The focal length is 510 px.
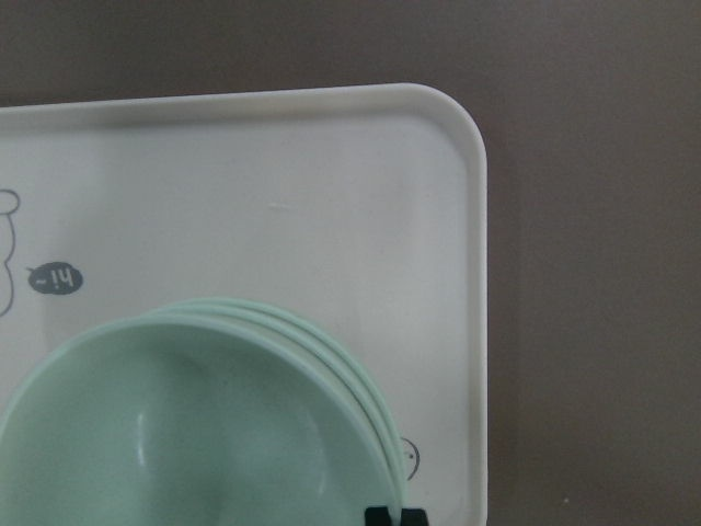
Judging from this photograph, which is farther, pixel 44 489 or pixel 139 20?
pixel 139 20

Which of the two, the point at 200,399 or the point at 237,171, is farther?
the point at 237,171

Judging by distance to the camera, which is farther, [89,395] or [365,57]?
[365,57]

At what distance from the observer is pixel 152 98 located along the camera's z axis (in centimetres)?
22.8

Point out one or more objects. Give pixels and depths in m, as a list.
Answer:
- cream tray (330, 197): 0.227 m

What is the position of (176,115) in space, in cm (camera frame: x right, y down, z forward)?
(-7.9, -6.6, 22.9)

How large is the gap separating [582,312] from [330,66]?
0.155 m

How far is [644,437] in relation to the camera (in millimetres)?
229

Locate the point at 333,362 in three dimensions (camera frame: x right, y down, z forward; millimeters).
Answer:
(-8, 44, 220)

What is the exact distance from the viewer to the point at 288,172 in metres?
0.228

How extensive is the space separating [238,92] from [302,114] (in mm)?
31

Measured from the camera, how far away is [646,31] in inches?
8.19

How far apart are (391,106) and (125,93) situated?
0.122 meters

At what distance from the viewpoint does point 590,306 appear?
0.224m

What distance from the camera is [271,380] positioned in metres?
0.205

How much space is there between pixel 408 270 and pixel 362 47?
3.90 inches

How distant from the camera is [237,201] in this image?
23.2 cm

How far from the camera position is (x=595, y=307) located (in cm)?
22.4
